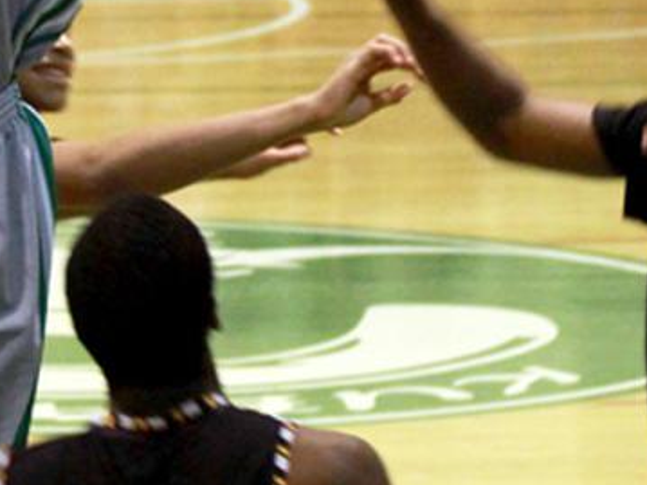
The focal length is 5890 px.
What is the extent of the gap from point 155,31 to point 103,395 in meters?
10.4

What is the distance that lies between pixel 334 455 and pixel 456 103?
253 centimetres

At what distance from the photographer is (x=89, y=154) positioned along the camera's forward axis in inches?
351

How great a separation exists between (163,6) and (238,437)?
2059 cm

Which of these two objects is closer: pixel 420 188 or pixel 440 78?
pixel 440 78

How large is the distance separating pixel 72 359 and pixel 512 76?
745 cm

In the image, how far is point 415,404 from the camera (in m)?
15.5

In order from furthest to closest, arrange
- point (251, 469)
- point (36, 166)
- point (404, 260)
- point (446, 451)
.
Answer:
point (404, 260) → point (446, 451) → point (36, 166) → point (251, 469)

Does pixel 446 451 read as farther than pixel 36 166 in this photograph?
Yes

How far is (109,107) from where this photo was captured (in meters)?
22.4

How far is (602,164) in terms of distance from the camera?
8.55 m

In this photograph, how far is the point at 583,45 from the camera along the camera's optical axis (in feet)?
81.1

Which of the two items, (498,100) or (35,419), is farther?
(35,419)

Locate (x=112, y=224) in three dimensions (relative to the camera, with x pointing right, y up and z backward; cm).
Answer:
(-23, 2, -635)

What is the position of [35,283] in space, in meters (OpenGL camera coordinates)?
(-0.41, -0.06, -8.47)

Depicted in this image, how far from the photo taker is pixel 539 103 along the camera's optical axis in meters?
8.73

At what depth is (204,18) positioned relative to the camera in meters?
26.2

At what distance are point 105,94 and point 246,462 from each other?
657 inches

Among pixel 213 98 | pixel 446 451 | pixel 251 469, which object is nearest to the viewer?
pixel 251 469

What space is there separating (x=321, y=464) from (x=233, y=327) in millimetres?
10605

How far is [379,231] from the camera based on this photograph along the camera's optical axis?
19.0 meters

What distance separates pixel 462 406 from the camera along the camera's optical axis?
1551 centimetres

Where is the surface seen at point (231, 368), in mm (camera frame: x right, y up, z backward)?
(-249, -342, -15987)
